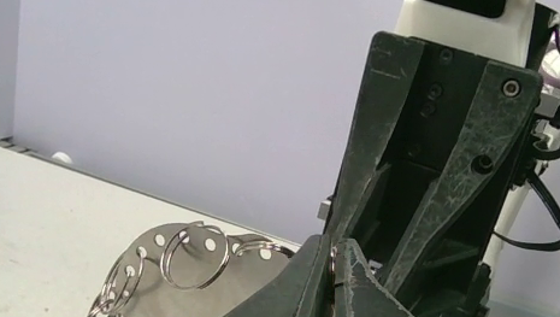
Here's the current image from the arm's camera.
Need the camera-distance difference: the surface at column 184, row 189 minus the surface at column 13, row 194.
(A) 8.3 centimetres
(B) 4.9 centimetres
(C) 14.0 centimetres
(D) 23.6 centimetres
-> (C)
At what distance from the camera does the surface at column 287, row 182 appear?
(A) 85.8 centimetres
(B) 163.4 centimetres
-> (A)
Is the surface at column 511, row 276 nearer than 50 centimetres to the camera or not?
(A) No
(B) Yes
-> (A)
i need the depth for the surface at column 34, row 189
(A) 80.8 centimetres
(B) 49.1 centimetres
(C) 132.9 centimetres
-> (A)
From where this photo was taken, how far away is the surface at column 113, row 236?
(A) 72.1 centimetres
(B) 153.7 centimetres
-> (A)
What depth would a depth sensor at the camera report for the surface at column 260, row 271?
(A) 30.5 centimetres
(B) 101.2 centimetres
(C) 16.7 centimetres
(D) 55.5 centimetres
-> (C)
